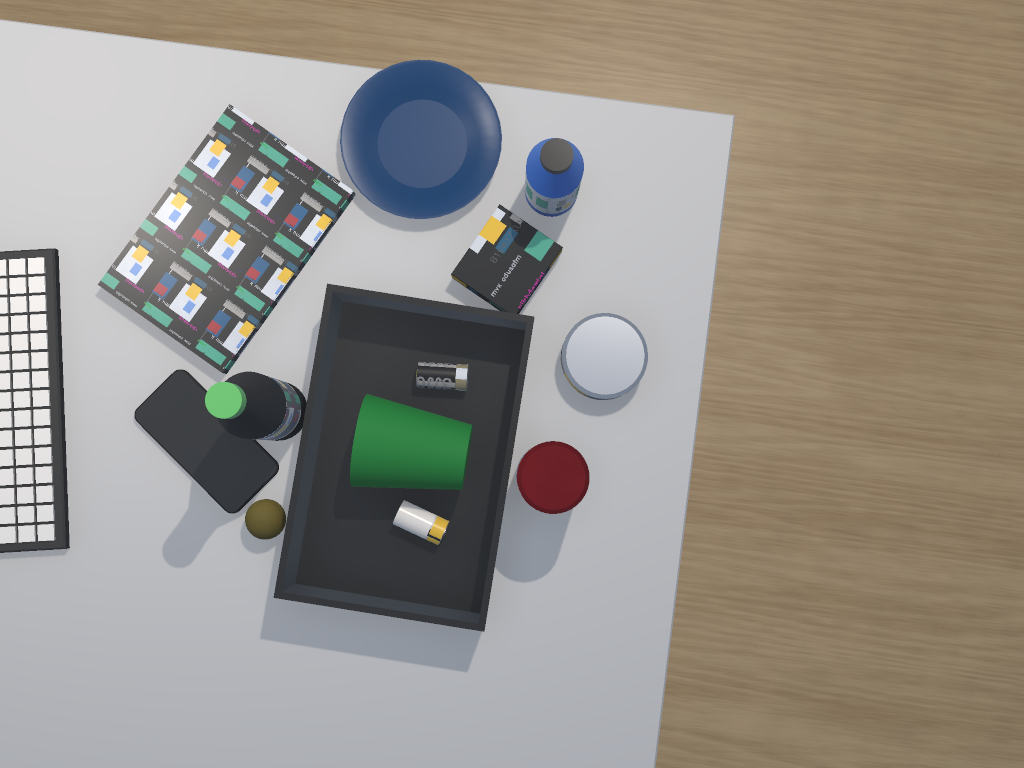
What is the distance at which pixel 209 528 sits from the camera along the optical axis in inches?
46.96

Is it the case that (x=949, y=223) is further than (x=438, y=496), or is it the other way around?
(x=949, y=223)

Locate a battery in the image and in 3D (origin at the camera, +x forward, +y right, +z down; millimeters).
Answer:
(421, 522), at (1165, -89, 135)

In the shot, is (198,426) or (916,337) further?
(916,337)

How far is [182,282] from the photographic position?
1.189 m

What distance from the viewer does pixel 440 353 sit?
1.201 m

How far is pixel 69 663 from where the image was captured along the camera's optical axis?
3.885ft

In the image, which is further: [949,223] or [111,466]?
[949,223]

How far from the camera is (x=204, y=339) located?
1.185 metres

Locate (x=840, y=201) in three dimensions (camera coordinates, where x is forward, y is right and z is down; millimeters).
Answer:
(1828, 504, -280)

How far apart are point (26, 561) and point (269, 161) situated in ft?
1.536

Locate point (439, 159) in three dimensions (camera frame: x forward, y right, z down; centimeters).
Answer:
(121.2, -7.4, -22.8)

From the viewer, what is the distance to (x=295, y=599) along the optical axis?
1114 mm

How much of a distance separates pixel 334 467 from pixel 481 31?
2.997 feet

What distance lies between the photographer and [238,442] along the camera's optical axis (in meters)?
1.190

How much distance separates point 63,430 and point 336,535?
0.961 ft

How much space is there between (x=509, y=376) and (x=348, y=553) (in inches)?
9.41

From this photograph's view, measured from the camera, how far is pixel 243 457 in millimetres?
1189

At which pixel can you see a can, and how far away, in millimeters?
(552, 477), 1075 millimeters
